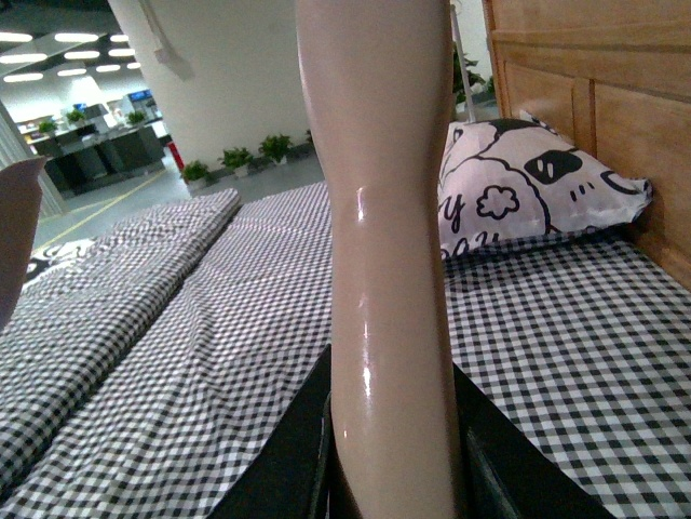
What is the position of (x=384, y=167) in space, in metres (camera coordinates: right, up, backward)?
(0.008, 0.021, -0.091)

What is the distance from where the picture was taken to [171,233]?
1.384m

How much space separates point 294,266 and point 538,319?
0.593m

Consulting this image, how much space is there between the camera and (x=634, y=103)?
623 mm

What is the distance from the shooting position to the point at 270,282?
100.7 centimetres

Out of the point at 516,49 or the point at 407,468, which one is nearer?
the point at 407,468

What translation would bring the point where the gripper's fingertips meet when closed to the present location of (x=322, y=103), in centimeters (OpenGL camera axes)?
(-1.3, 6.1, -0.1)

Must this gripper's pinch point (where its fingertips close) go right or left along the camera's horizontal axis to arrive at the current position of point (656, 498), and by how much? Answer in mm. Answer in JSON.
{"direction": "right", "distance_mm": 266}

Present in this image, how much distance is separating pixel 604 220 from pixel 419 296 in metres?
0.723

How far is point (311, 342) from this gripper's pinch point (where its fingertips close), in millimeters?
661

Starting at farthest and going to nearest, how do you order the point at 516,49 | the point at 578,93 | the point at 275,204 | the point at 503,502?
1. the point at 275,204
2. the point at 516,49
3. the point at 578,93
4. the point at 503,502

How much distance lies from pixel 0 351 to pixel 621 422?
114.3 centimetres

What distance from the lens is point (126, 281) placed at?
1.100 metres

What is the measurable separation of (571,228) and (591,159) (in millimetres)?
122

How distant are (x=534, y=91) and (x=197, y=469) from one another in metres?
1.031

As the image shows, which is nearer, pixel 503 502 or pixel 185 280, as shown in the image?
pixel 503 502

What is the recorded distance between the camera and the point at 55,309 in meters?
1.053

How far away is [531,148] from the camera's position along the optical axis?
30.32 inches

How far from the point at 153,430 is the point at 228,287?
0.444 metres

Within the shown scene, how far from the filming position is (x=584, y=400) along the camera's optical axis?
0.477m

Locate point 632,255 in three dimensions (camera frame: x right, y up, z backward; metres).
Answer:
(0.458, 0.013, -0.679)

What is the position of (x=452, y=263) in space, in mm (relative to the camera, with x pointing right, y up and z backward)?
(207, 2, -830)

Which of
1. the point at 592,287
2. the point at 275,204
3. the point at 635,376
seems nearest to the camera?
the point at 635,376

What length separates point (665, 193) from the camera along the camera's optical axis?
598 millimetres

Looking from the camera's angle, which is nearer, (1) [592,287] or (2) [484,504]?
(2) [484,504]

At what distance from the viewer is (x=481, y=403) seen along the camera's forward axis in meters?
0.078

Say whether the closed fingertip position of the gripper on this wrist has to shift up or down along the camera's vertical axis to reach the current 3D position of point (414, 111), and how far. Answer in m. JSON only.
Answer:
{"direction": "up", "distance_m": 0.056}
